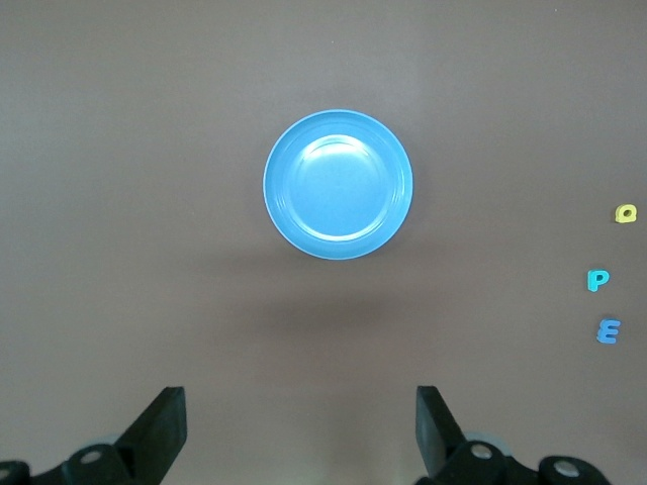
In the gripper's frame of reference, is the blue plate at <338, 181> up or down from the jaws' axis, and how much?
You'd move 11.8 centimetres up.
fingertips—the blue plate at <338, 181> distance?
It's 39.7 centimetres.
